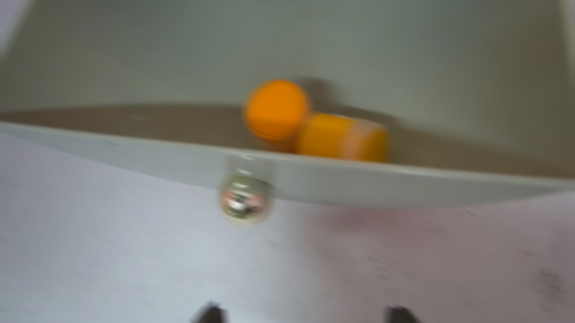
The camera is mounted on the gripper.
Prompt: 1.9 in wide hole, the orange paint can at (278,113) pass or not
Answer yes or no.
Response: yes

